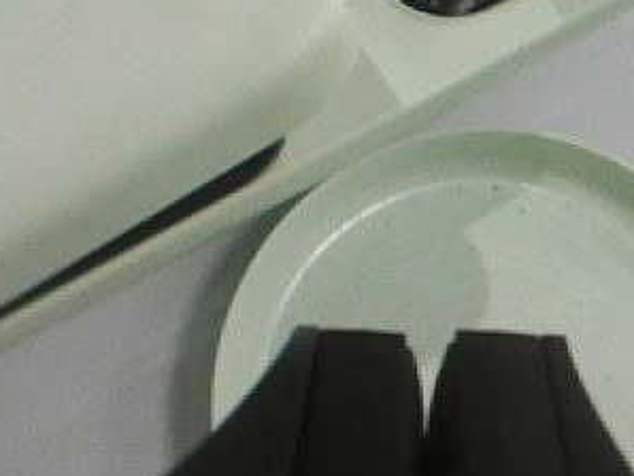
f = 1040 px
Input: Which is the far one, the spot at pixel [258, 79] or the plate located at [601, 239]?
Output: The plate located at [601, 239]
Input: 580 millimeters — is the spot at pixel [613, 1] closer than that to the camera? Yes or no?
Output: Yes
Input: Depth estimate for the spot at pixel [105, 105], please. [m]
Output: 0.250 meters
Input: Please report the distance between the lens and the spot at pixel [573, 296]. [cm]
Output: 35.5 centimeters
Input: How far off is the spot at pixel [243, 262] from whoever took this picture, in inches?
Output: 14.1 inches
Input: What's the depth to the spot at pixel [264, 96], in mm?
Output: 256 millimeters
